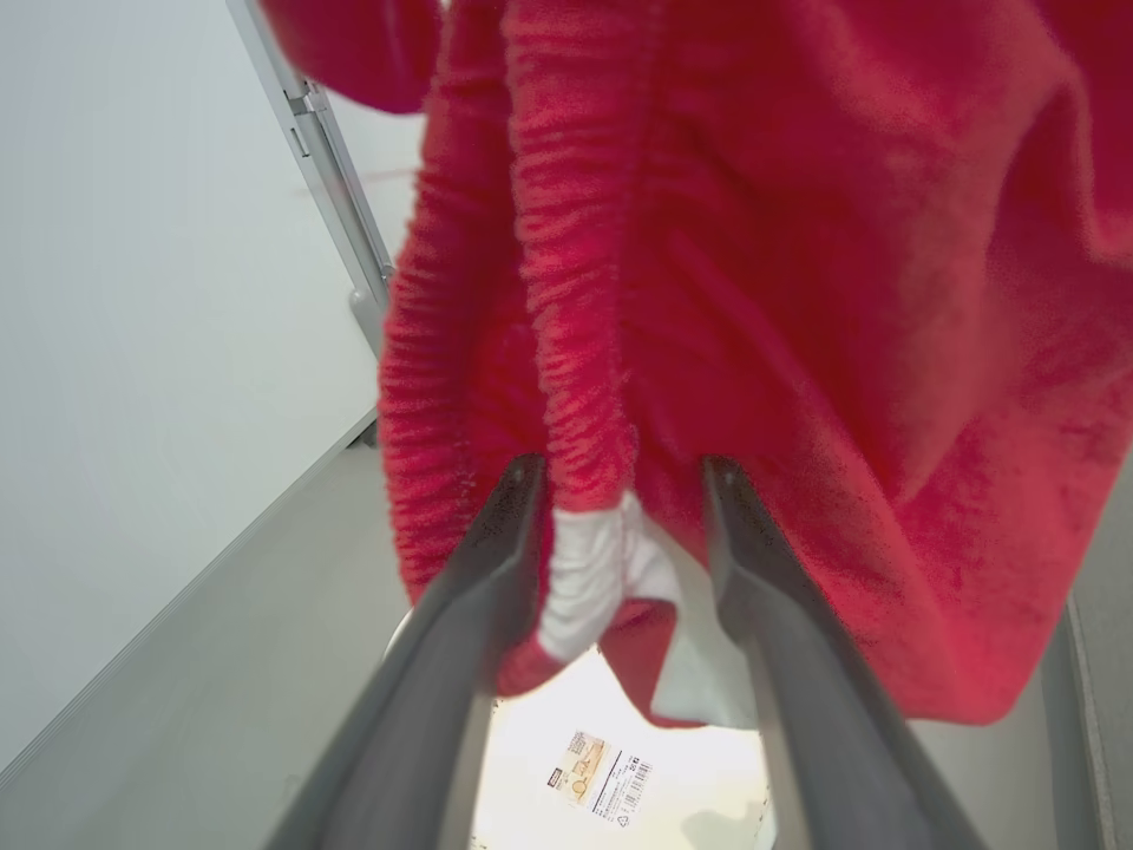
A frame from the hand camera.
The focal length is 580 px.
the paper label at pixel (600, 775) size along longest axis: 7.6 cm
